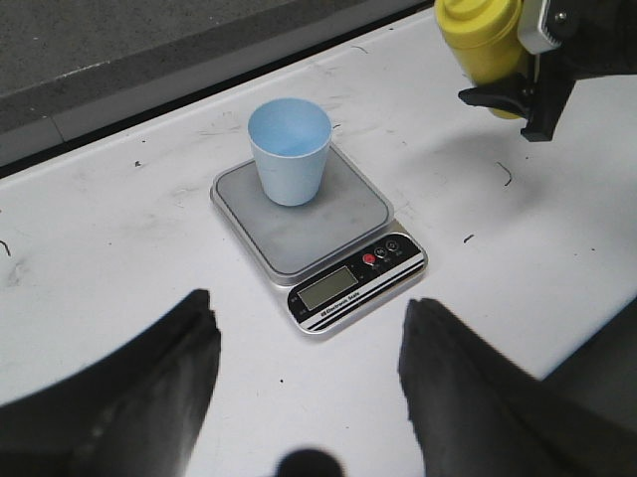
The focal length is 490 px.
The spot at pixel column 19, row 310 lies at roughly 0.443 meters from the camera.
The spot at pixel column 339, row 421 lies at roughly 0.393 meters from the camera.
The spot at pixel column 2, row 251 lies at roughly 0.479 meters from the camera.
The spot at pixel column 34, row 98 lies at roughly 0.491 meters from the camera.
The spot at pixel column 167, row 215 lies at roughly 0.513 meters from the camera.
